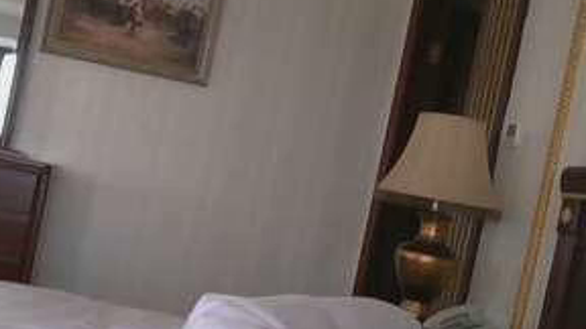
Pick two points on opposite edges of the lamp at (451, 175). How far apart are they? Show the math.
Actual size: about 56.4 cm
Opposite edges: (397, 270), (481, 124)
Size in the image = sqrt((481 - 397)^2 + (270 - 124)^2) = 168 px
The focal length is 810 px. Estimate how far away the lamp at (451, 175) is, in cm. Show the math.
Depth = focal length * actual size / size in the image = 810 * 56.4 / 168 = 271.9 cm
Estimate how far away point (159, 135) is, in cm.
380.1
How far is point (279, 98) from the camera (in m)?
3.889
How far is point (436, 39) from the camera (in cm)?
380.4
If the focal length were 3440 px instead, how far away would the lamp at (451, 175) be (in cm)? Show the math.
Depth = focal length * actual size / size in the image = 3440 * 56.4 / 168 = 1154.9 cm
